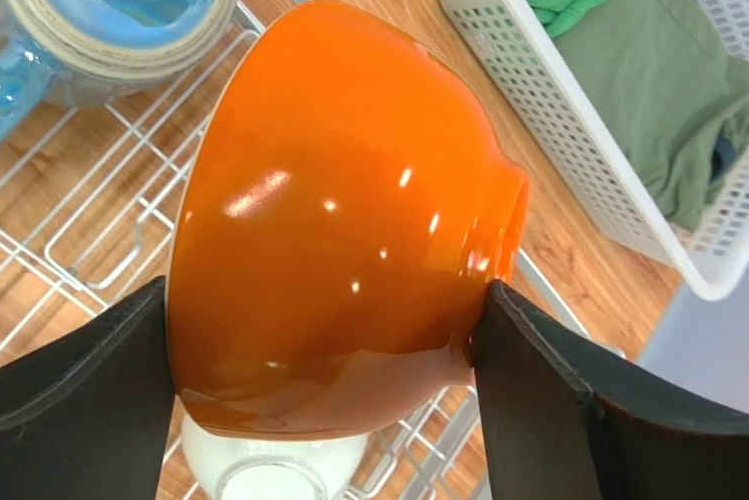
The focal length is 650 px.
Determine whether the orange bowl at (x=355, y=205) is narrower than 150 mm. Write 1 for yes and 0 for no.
1

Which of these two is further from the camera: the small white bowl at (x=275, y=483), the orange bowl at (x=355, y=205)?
the small white bowl

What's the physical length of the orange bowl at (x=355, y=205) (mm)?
93 mm

